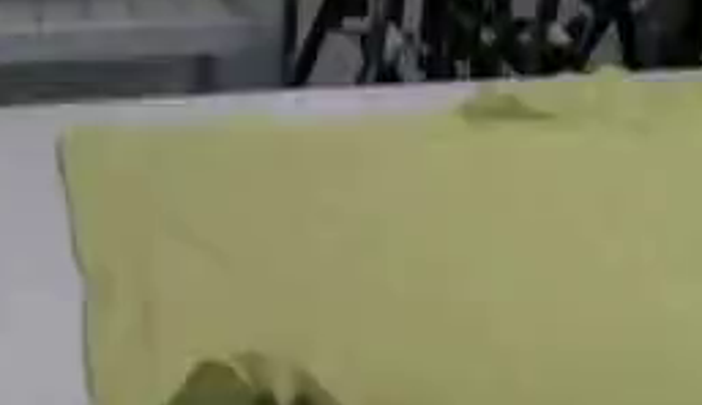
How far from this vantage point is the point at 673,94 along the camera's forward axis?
2.241 feet

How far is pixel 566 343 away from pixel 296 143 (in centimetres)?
23.3

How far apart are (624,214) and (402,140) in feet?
0.460

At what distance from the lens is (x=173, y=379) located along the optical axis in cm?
32.4

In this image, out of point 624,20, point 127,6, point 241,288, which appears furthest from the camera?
point 624,20

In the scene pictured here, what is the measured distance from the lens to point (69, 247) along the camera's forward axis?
41.1cm

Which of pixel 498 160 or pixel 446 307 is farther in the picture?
pixel 498 160

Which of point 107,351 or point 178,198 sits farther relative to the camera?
point 178,198

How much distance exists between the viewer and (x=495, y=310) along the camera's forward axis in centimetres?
39.0

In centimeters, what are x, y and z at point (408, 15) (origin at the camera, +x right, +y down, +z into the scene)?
(7.2, -24.9, 122.3)

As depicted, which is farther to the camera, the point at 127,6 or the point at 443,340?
the point at 127,6

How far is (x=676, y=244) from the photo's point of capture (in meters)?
0.462

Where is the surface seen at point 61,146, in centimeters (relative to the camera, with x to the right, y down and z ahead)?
(-17.2, -3.3, 51.6)

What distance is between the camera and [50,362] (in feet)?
1.083

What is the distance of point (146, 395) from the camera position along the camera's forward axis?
31.4 centimetres

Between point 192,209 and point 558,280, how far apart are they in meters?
0.180

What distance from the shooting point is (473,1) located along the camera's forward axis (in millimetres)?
1325

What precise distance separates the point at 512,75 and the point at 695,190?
2.743 ft

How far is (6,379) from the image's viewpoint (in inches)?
12.55

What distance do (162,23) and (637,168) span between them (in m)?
0.626

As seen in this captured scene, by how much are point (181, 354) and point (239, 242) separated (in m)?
0.097

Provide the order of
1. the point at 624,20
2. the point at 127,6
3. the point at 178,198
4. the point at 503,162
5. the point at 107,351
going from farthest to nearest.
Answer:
the point at 624,20 → the point at 127,6 → the point at 503,162 → the point at 178,198 → the point at 107,351

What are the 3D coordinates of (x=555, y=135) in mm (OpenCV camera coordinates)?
(127, -43, 596)
